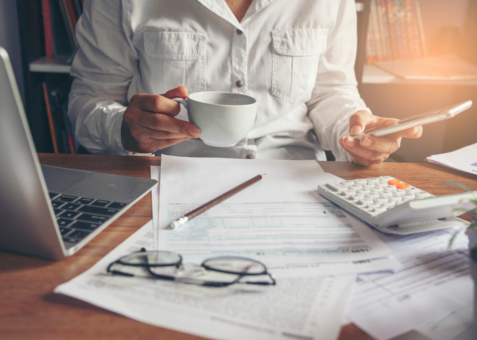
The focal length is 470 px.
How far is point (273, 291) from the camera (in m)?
0.397
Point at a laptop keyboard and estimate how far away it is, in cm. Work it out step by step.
Location: (81, 215)
Edges: (56, 219), (126, 204)
Apparent span = √((126 - 56)² + (219 - 204)²) = 72 px
Physical span ≈ 7.2 cm
Distance = focal length × physical span / apparent span = 470 × 7.2 / 72 = 47.0 cm
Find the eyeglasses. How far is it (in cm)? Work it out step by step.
Location: (191, 271)
Edges: (111, 263), (272, 275)
Apparent span = √((272 - 111)² + (275 - 263)²) = 161 px
Physical span ≈ 14.1 cm
Distance = focal length × physical span / apparent span = 470 × 14.1 / 161 = 41.2 cm
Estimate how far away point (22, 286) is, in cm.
39.7
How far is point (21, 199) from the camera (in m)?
0.396
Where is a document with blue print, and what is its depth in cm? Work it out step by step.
Location: (259, 214)
Edges: (160, 195), (391, 252)
Apparent span = √((391 - 160)² + (252 - 195)²) = 238 px
Physical span ≈ 25.5 cm
Distance = focal length × physical span / apparent span = 470 × 25.5 / 238 = 50.4 cm
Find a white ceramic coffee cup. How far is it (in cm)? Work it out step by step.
Location: (221, 116)
Edges: (172, 99), (252, 123)
Apparent span = √((252 - 172)² + (123 - 99)²) = 84 px
Physical span ≈ 10.3 cm
Distance = focal length × physical span / apparent span = 470 × 10.3 / 84 = 57.6 cm
